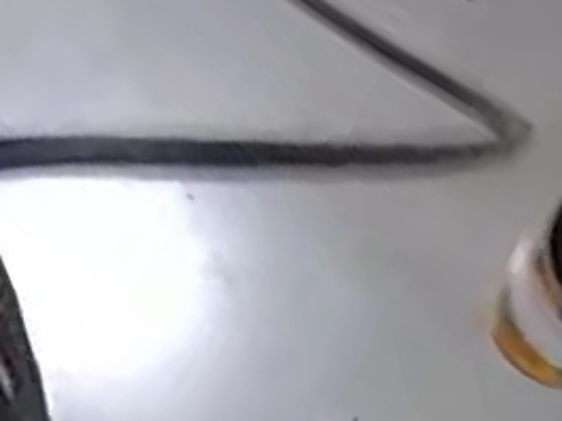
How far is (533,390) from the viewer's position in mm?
1285

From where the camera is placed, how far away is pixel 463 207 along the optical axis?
1.323 m

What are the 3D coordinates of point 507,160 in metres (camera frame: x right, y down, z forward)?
(0.228, -0.049, 1.278)

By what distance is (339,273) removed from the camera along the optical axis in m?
1.400

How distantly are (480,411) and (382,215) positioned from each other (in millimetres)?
237

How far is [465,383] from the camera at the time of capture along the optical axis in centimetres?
132.3

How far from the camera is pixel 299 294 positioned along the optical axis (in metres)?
1.414

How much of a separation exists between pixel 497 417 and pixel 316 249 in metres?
0.275

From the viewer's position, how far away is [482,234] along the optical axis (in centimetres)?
131.8

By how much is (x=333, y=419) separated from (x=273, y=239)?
21.5 centimetres

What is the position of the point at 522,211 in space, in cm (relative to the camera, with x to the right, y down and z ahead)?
(24.6, 0.2, 129.3)

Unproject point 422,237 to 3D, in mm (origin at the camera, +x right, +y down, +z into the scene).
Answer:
(152, 29, 1356)

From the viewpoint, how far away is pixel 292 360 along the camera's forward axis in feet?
4.615

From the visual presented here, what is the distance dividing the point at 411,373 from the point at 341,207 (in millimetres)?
200

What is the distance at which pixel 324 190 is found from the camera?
4.650 feet

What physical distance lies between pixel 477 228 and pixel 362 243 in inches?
5.41

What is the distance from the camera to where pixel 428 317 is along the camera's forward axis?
1.346 metres
